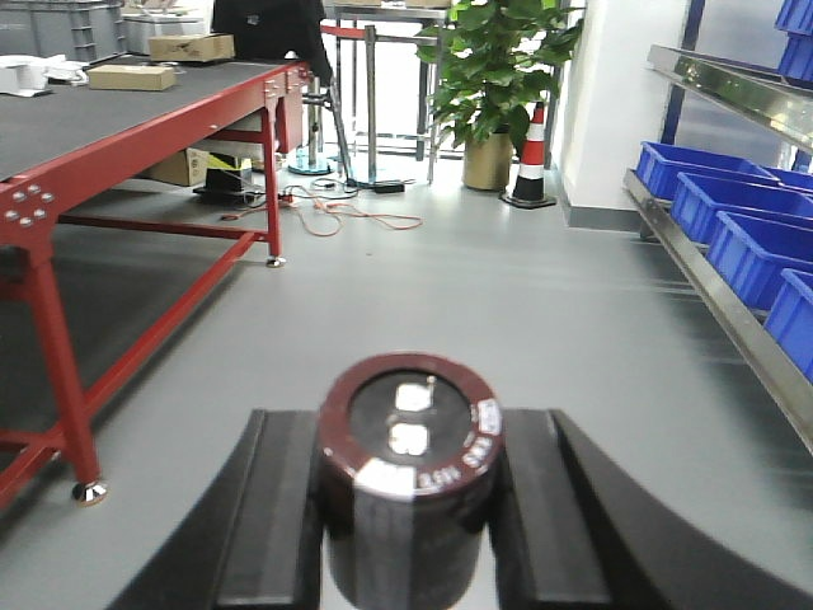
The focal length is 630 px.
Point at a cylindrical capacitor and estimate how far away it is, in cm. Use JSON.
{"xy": [410, 425], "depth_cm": 9.7}
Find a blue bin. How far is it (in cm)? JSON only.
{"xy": [789, 323], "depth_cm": 151.1}
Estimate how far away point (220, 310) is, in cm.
229.4
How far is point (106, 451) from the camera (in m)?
1.64
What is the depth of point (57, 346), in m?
1.30
